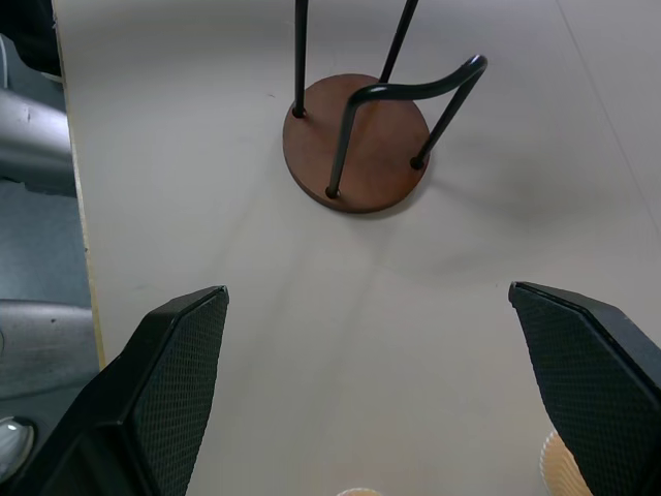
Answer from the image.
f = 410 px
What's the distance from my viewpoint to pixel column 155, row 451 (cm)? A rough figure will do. I'd say 6 centimeters.
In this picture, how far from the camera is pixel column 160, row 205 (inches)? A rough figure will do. Estimated at 10 inches.
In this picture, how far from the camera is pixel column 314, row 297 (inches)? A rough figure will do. About 10 inches from the camera.
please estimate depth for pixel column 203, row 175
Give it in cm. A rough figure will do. About 27 centimeters from the camera.
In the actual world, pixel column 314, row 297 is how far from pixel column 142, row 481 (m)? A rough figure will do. Around 0.20 meters, point to point.
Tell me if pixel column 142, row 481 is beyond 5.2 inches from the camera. no
